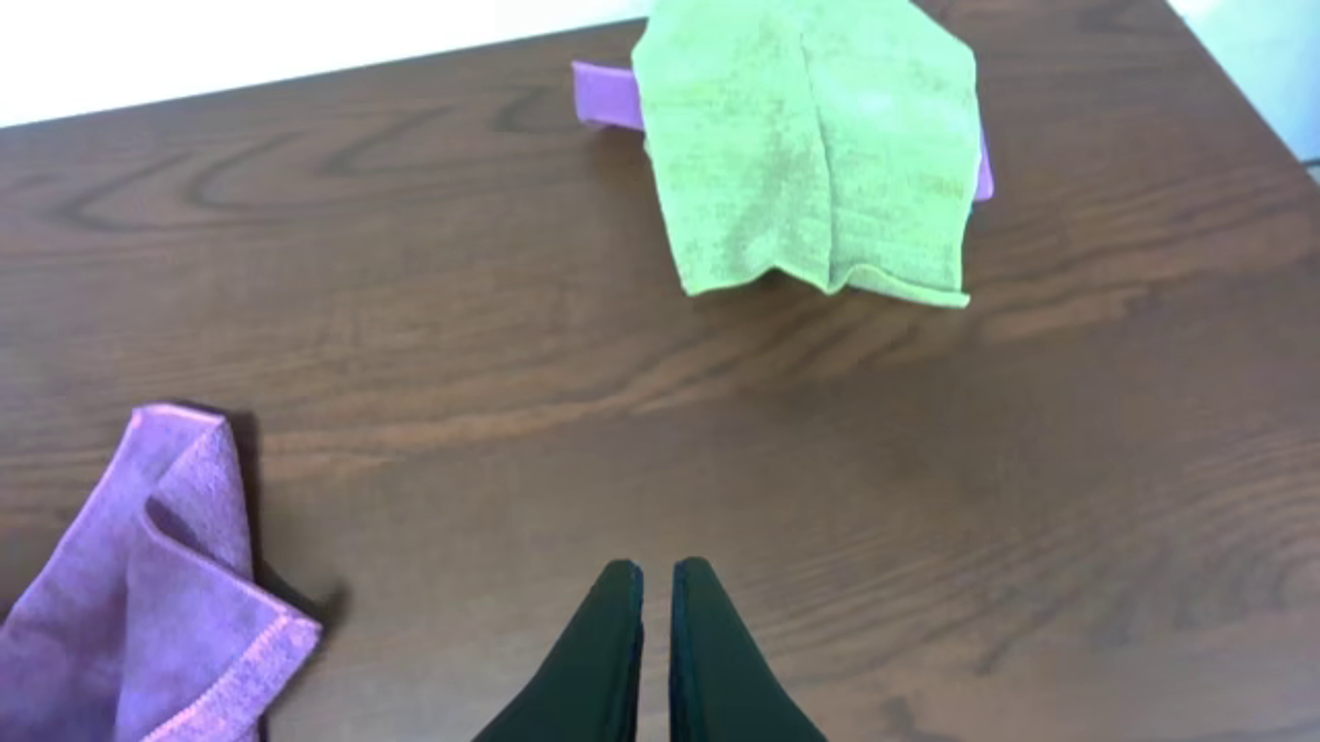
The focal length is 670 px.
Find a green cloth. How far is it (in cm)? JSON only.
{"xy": [813, 120], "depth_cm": 43.6}
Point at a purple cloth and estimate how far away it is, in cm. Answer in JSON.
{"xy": [153, 650], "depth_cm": 35.6}
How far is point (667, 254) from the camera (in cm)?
46.2
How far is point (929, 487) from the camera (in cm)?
38.5
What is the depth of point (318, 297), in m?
0.458
